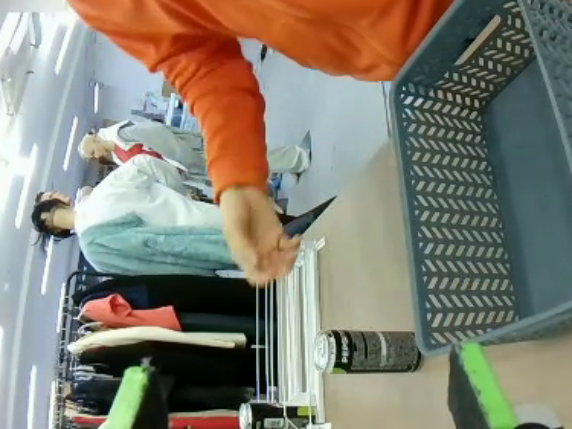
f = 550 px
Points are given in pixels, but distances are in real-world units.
Can you estimate how far the spot at pixel (6,420) is from the spot at pixel (183,287)? Tell me briefly. Straight line: 3221 mm.
Compare the depth of the spot at pixel (119,290) and the spot at pixel (438,319); which is closer to the camera? Tell me briefly. The spot at pixel (438,319).
From this vantage point, how far off is the spot at pixel (549,241)? Tell me briefly. The depth is 497 mm.
I'd like the distance from the camera to the spot at pixel (183,287). Tell me briefly. 2128 mm from the camera.
Tell me whether the spot at pixel (6,420) is closer to the camera than the spot at pixel (487,309). (Y/N) N
i need the depth for the spot at pixel (563,408)
Tell me briefly. Around 462 mm.
dist the spot at pixel (119,290) to the spot at pixel (549,241)? Tell me briefly. My estimate is 1861 mm.
